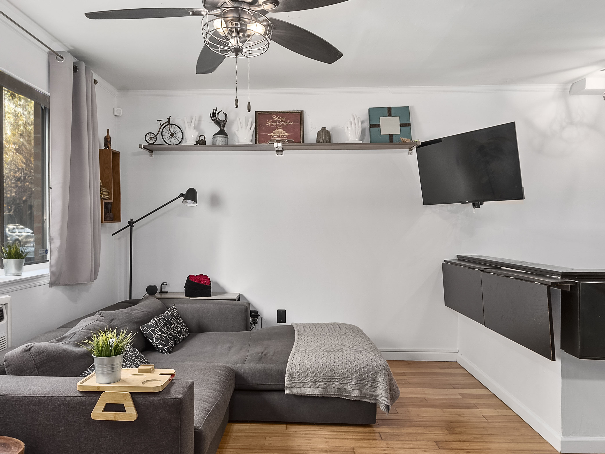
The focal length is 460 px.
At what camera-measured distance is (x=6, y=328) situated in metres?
2.41

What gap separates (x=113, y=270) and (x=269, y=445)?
95.2 inches

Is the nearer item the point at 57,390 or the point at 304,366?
the point at 57,390

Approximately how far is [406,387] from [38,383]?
8.71ft

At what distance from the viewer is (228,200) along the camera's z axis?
432cm

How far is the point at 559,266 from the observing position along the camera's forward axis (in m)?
2.98

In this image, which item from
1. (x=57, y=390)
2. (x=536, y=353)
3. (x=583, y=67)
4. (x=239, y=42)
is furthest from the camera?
(x=583, y=67)

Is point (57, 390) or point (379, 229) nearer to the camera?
point (57, 390)

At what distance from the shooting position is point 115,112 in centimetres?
428

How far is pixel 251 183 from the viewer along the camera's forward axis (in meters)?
4.32

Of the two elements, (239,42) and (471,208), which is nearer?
(239,42)

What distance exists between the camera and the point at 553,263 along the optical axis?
4.32 metres

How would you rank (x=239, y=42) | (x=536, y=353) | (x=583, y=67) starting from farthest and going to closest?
(x=583, y=67)
(x=536, y=353)
(x=239, y=42)

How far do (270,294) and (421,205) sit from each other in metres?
1.63

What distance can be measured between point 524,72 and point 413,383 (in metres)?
2.75

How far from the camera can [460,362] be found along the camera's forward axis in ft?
13.9

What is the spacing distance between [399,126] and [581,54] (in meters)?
1.45

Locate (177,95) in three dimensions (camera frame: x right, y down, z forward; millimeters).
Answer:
(-1189, -1239, 4324)

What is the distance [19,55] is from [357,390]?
9.71 ft

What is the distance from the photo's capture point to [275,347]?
315cm

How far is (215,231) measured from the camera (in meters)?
4.32

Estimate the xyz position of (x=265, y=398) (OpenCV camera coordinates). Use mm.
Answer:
(-234, 1072, 2848)

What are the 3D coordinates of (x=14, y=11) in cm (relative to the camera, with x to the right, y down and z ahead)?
(-171, -128, 268)
